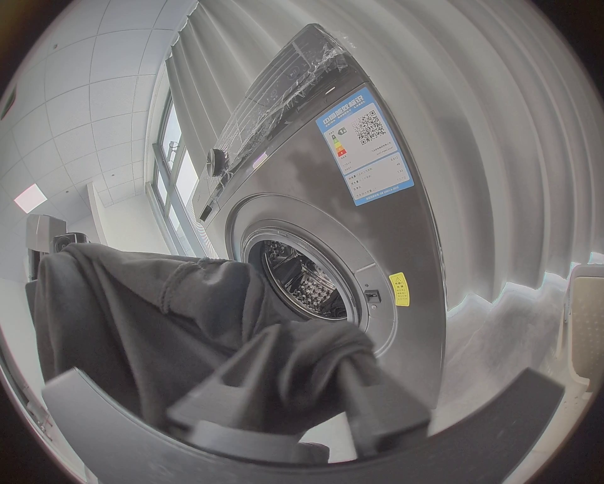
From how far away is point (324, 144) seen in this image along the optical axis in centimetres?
16.7

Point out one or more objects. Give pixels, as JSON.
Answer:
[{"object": "garment", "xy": [303, 360]}, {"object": "drum", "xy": [303, 283]}]

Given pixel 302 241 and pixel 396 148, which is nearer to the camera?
pixel 396 148

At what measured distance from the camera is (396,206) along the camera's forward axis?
6.00 inches

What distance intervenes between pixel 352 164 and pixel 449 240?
13.7 centimetres

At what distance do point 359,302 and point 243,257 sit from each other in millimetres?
301

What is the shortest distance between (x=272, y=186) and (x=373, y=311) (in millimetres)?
254

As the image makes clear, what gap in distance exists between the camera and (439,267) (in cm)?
14.9

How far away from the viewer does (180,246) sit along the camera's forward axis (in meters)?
3.18

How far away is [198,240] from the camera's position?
234.6 cm

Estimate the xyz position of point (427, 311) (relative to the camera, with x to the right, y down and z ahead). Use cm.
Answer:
(16.6, 9.2, 17.3)

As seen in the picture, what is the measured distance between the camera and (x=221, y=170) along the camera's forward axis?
28.9 centimetres

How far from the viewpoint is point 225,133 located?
0.26 m

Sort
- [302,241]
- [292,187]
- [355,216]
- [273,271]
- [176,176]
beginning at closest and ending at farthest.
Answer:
[355,216] → [292,187] → [302,241] → [273,271] → [176,176]

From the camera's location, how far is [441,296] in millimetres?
156

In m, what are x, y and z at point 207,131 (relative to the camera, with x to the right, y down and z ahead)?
(-0.621, -0.727, 0.858)

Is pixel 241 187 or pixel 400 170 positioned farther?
pixel 241 187

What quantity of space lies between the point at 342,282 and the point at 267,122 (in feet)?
0.84
